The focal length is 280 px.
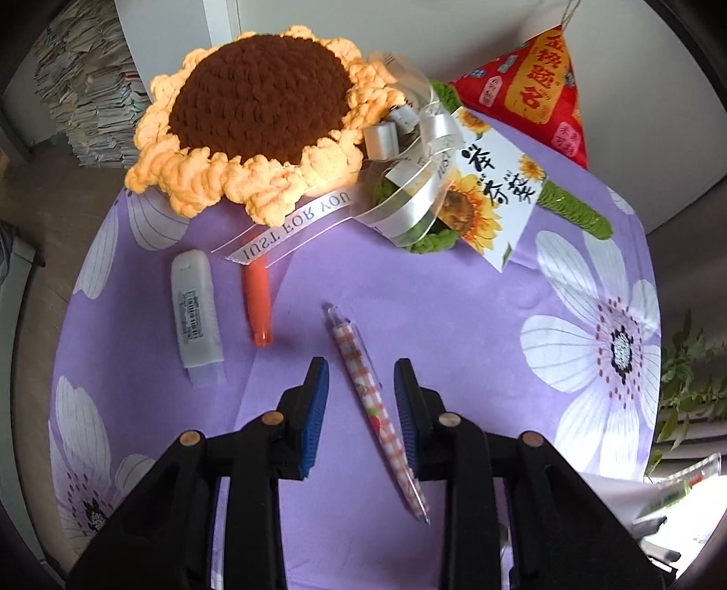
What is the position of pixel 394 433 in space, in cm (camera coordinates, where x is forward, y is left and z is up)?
(13.1, -1.5, -7.0)

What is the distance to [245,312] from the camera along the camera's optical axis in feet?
0.480

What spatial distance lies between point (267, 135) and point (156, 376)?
15.4cm

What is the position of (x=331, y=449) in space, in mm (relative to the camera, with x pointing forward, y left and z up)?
(130, 18, -80)

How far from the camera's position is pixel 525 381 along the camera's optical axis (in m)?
0.152

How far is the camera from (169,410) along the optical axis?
4.85 inches

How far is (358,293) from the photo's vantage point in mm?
157

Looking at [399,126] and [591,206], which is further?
[591,206]

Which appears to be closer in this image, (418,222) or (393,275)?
(418,222)

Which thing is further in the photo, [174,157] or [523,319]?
[523,319]

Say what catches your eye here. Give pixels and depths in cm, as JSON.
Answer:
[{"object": "crocheted sunflower bouquet", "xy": [259, 109], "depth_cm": 11.7}, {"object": "white correction tape", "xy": [196, 309], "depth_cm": 12.8}, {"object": "orange-red pen", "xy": [258, 305], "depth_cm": 13.9}, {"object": "pink checked pen", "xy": [373, 406], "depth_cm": 13.3}, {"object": "purple flowered cloth", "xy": [455, 318], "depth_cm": 15.9}, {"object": "red hanging ornament", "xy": [532, 86], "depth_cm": 21.3}]

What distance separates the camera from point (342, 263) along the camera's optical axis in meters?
0.160

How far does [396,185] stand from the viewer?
14.6 centimetres

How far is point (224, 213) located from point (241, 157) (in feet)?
0.153

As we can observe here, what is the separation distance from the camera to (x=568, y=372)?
157 mm

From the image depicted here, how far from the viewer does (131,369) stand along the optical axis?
12.6 centimetres

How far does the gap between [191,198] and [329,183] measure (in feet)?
0.258

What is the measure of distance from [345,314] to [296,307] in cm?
2.7
